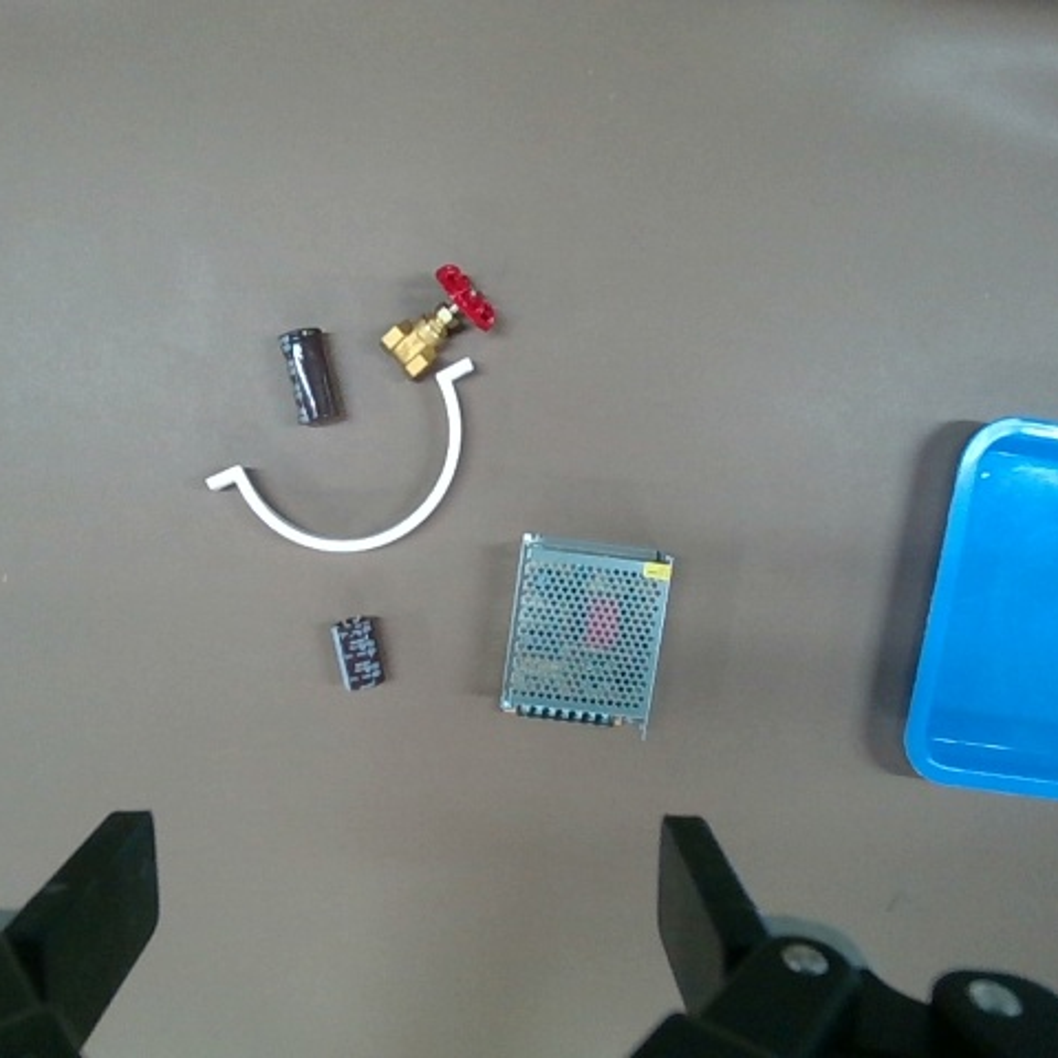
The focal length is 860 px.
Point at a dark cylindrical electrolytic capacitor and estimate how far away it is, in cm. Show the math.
Position in the image: (305, 347)
Opposite edges: (300, 329), (321, 423)
Size in pixels = sqrt((321 - 300)^2 + (423 - 329)^2) = 96 px
Physical size ≈ 6.4 cm
Distance = focal length * physical size / size in pixels = 860 * 6.4 / 96 = 57.3 cm
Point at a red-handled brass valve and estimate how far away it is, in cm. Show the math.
Position in the image: (417, 340)
Opposite edges: (396, 359), (473, 289)
Size in pixels = sqrt((473 - 396)^2 + (359 - 289)^2) = 104 px
Physical size ≈ 6.9 cm
Distance = focal length * physical size / size in pixels = 860 * 6.9 / 104 = 57.1 cm
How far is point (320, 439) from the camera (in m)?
0.603
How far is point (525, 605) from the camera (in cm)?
58.3
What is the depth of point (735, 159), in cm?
58.6
